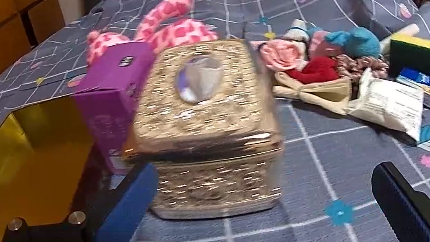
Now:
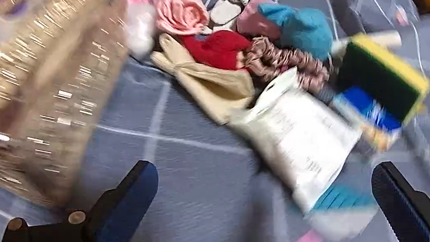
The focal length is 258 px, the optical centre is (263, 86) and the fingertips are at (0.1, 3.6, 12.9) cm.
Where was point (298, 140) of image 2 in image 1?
[394, 105]
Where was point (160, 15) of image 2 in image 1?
[269, 60]
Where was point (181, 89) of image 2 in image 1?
[304, 104]
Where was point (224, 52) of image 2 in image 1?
[327, 70]
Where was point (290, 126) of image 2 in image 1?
[386, 99]
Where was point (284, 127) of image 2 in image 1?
[383, 101]
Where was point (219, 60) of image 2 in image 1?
[326, 76]
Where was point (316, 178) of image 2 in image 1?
[414, 122]
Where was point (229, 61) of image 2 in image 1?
[333, 74]
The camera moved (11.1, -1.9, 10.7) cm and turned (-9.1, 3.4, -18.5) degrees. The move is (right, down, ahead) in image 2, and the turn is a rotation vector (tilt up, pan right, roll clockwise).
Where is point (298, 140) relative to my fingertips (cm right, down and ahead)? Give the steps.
Match in image 1: (394, 105)
Lens distortion: too large to triangulate
Depth by eye ≈ 20.0 cm
Right of the camera = (x - centre x) × depth / focal length = (298 - 263) × 20.0 / 258 = 2.7 cm
Down from the camera = (y - centre y) × depth / focal length = (140 - 86) × 20.0 / 258 = 4.2 cm
Offset = (right, down, depth) - fingertips = (2.7, 4.2, 20.0) - (0.1, 3.6, 12.9) = (2.6, 0.6, 7.1) cm
Between the fingers? no
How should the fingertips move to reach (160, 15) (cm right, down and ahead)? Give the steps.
Match in image 1: (269, 60)
Lens distortion: too large to triangulate
Depth by eye ≈ 23.3 cm
Right of the camera ≈ -10.1 cm
Down from the camera ≈ -7.0 cm
Offset = (right, down, depth) - fingertips = (-10.1, -7.0, 23.3) - (0.1, 3.6, 12.9) = (-10.2, -10.6, 10.4) cm
Between the fingers? no
